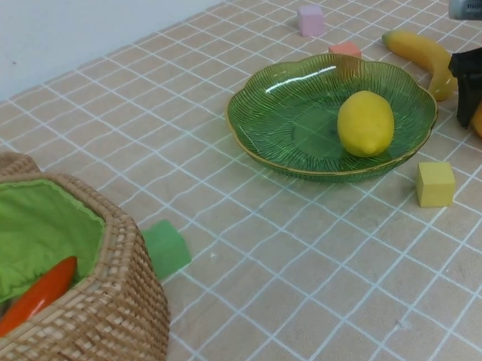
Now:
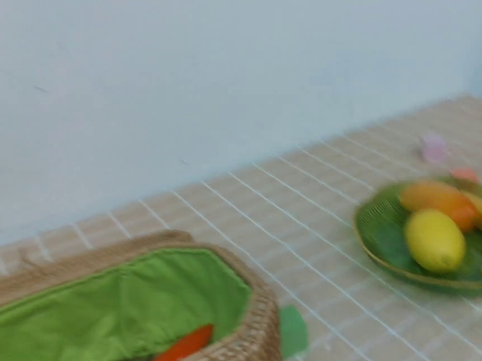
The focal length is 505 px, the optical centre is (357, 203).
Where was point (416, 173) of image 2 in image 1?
[293, 50]
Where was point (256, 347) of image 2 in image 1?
[119, 287]
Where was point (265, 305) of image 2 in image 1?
[124, 237]
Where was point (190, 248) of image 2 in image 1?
[25, 181]
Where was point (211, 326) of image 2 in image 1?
[74, 259]
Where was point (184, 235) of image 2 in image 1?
[23, 158]
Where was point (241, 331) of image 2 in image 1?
[98, 273]
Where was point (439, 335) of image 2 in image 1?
[328, 226]
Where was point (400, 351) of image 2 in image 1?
[290, 248]
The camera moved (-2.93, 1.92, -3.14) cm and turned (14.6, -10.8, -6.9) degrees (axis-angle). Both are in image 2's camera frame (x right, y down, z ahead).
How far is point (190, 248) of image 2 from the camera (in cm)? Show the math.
In image 1: (25, 181)
Lens distortion: small
With the camera's turn undone = (25, 181) rotated by (-14.6, 10.8, 6.9) degrees = (142, 276)
Parallax in x = 142 − 190 = -48 px
Pixels from centre = 142 − 357 = -215 px
Depth = (focal length × move right − pixels from centre × move ahead) / parallax = (505 × (-2.93) − (-215) × (-3.14)) / (-48) = (-1479.65 − 675.1) / (-48) = -2154.75 / (-48) = 44.9 cm
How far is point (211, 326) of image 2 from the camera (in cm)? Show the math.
In image 1: (74, 259)
Lens distortion: small
With the camera's turn undone = (74, 259) rotated by (-14.6, 10.8, 6.9) degrees = (166, 356)
Parallax in x = 166 − 211 = -45 px
Pixels from centre = 166 − 357 = -191 px
Depth = (focal length × move right − pixels from centre × move ahead) / parallax = (505 × (-2.93) − (-191) × (-3.14)) / (-45) = (-1479.65 − 599.74) / (-45) = -2079.39 / (-45) = 46.2 cm
